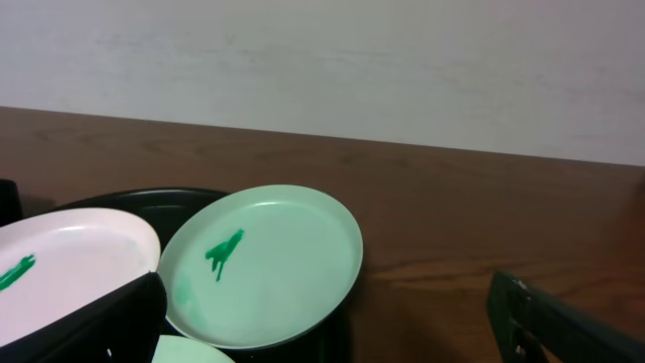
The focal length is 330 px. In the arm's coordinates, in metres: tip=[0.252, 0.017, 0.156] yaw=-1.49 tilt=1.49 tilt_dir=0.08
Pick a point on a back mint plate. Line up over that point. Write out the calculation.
Back mint plate: pixel (272, 256)
Spot straight below the gripper: below the image
Gap right in the image ≈ -0.040 m
Gap up in the image ≈ 0.171 m
Image right, in the arm's axes = (cos(yaw), sin(yaw)) = (cos(-1.49), sin(-1.49)) = (0.081, -0.997)
Image up, in the arm's axes = (-sin(yaw), cos(yaw)) = (0.997, 0.081)
Move = gap right × image right + gap up × image up = -0.040 × (0.081, -0.997) + 0.171 × (0.997, 0.081) = (0.167, 0.054) m
Goal = tip + move = (0.252, 0.017) + (0.167, 0.054) = (0.419, 0.071) m
Distance to move = √(0.167² + 0.054²) = 0.176 m
Lined up before moving (within 0.02 m)? 0.176 ≥ 0.02, so no
